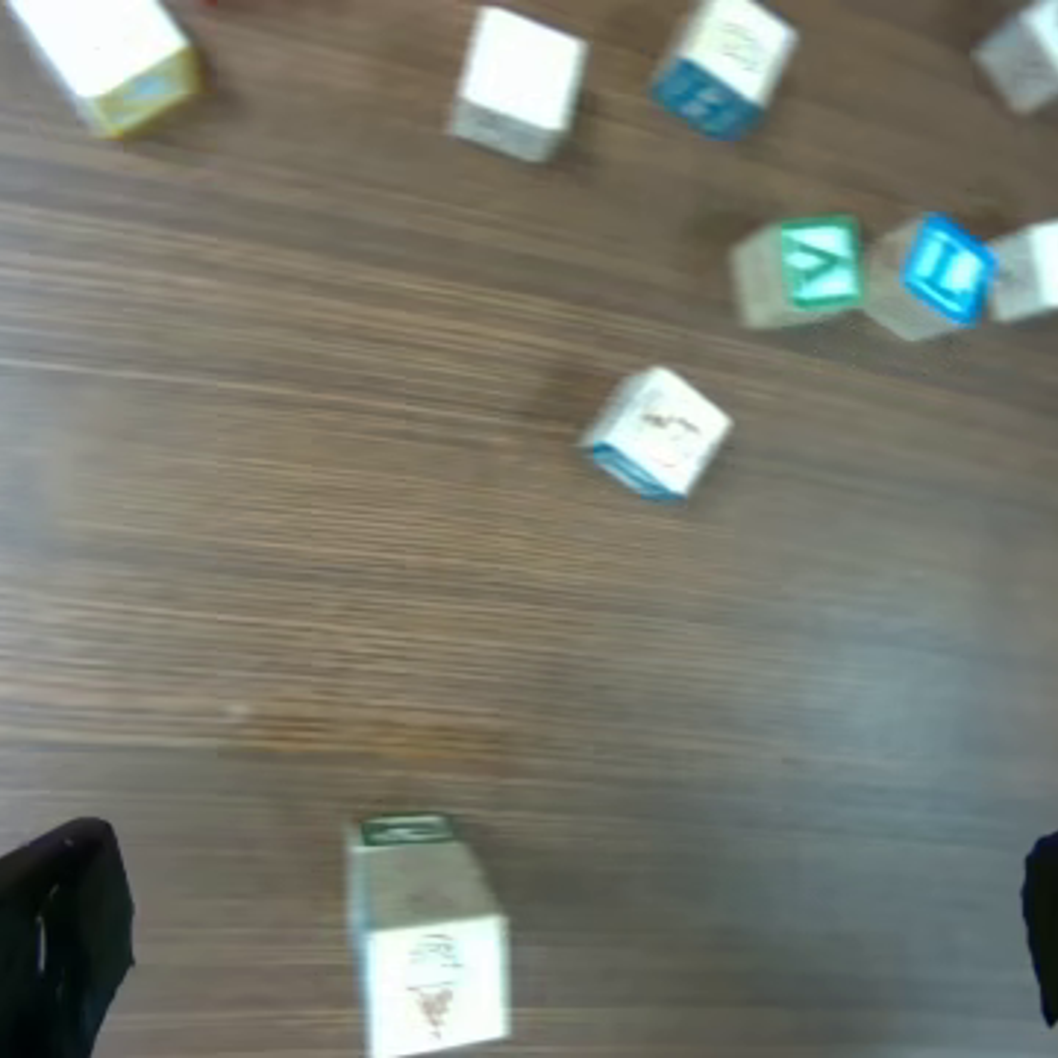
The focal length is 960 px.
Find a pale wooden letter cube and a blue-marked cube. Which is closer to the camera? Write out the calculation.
Pale wooden letter cube: at (518, 89), depth ≈ 28.3 cm
Blue-marked cube: at (930, 263), depth ≈ 32.6 cm
Comparison: 28.3 < 32.6
Closer to the camera: pale wooden letter cube
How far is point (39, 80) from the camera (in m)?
0.271
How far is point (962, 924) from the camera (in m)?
0.364
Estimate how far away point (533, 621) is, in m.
0.314
